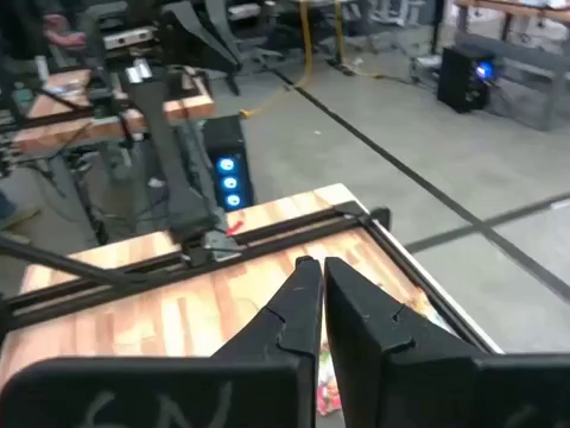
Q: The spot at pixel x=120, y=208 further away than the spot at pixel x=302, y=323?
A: Yes.
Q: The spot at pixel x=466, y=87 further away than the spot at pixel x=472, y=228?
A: Yes.
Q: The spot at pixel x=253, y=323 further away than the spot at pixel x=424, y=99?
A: No.
